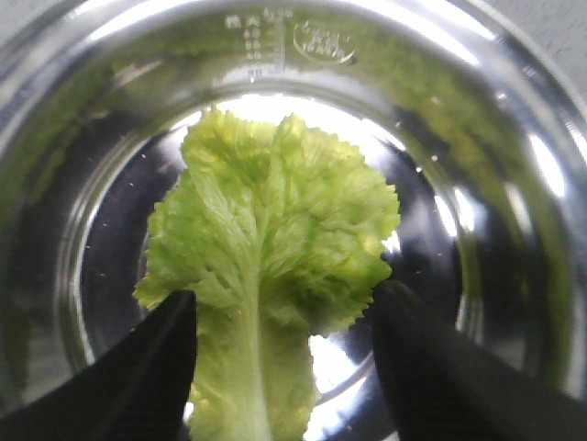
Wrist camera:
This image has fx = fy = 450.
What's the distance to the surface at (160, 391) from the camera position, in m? around 0.088 m
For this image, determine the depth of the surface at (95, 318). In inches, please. around 7.5 in
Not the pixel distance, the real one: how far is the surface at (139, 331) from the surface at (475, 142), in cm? around 13.9 cm
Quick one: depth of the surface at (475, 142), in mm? around 173 mm
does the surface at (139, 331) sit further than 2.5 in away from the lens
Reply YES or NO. YES
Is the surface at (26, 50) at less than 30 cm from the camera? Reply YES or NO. YES
